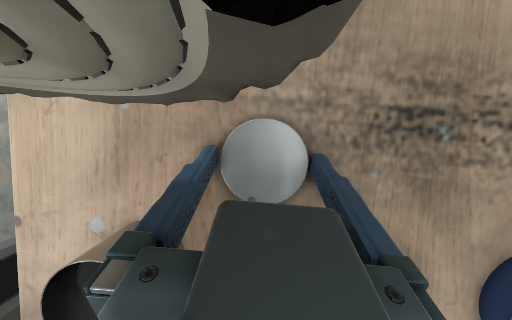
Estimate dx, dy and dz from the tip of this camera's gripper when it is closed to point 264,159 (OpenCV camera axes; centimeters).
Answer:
(-0.1, 0.1, -0.5)

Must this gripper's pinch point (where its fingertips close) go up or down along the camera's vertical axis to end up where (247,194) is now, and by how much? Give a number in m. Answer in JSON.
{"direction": "down", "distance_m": 0.032}

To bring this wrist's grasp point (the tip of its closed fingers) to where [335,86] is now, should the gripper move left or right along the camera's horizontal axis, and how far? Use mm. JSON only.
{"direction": "right", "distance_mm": 60}

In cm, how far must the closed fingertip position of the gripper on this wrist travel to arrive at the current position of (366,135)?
9.1

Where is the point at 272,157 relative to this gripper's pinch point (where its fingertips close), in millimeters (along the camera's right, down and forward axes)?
(6, 0, -5)

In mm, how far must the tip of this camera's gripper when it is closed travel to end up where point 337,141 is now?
65

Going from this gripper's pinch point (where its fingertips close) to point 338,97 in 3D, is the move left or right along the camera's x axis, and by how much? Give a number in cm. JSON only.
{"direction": "right", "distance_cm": 6.3}

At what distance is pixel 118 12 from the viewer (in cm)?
1.7

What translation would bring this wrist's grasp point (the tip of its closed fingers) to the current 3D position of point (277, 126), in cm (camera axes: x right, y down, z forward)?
(1.0, -2.6, -0.8)

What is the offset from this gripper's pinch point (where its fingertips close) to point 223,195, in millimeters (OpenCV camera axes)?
(-37, 34, 8)

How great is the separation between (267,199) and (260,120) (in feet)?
0.222

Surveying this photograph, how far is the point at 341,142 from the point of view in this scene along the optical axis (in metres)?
0.170

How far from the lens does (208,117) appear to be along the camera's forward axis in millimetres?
169

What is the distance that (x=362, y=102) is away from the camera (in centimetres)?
16.6

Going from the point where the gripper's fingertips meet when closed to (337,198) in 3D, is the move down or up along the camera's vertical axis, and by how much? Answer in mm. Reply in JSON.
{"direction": "down", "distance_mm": 24}

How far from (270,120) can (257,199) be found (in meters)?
0.068

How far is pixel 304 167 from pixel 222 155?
0.070 metres

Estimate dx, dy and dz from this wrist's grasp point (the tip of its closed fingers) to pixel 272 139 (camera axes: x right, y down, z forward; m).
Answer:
(0.006, -0.015, -0.007)

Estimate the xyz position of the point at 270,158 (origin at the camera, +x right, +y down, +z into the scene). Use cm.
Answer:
(1.2, -0.1, 16.3)

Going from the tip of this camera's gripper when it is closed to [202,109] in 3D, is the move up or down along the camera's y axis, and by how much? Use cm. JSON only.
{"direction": "up", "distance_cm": 4.2}
